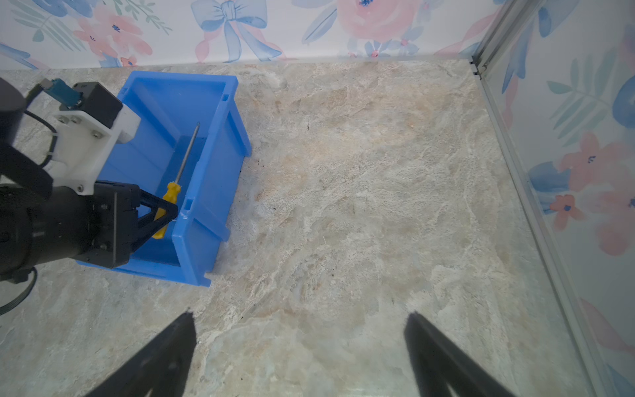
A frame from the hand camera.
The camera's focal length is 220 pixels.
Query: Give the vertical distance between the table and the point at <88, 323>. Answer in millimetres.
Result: Its height is 0 mm.
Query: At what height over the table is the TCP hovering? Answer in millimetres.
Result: The tips are 203 mm up.
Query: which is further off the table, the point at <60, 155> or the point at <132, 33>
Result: The point at <60, 155> is higher.
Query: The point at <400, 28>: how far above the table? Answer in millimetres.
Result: Its height is 37 mm.
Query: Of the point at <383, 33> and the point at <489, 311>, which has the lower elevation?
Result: It's the point at <489, 311>.
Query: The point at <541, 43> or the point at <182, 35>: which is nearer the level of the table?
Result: The point at <182, 35> is lower.
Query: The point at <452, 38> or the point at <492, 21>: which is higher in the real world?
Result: The point at <492, 21> is higher.
